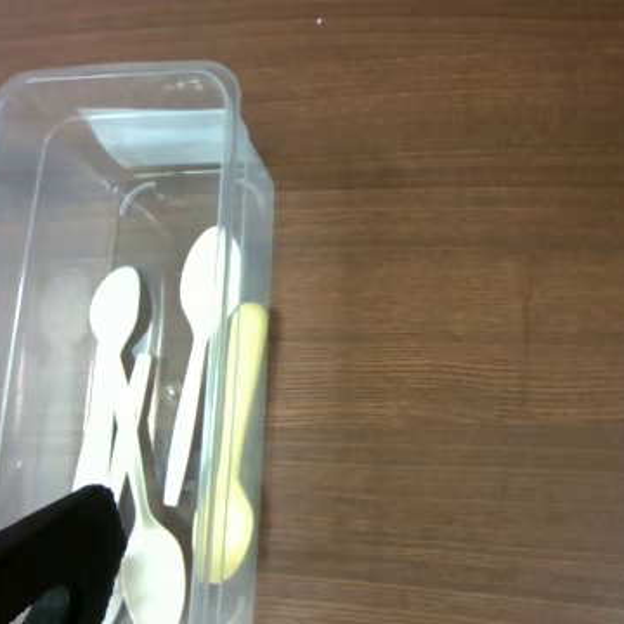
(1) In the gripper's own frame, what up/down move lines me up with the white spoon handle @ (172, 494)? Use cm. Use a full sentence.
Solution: The up/down offset of the white spoon handle @ (172, 494) from the tool axis, in the tool frame, is 16.7 cm down.
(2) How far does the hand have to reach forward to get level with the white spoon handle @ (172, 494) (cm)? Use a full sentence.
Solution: The approach-axis offset between the TCP and the white spoon handle @ (172, 494) is 18.5 cm.
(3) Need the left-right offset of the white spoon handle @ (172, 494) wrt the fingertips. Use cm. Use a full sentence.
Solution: For the fingers to line up with the white spoon handle @ (172, 494), the hand should shift 13.2 cm left.
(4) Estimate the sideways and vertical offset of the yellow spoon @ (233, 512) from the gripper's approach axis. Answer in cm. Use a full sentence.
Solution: The in-plane displacement from the gripper axis to the yellow spoon @ (233, 512) amounts to 9.1 cm left and 16.5 cm down.
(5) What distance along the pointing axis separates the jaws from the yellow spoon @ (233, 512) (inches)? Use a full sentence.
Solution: Projected onto the approach axis, the distance from the fingertips to the yellow spoon @ (233, 512) comes to 6.7 in.
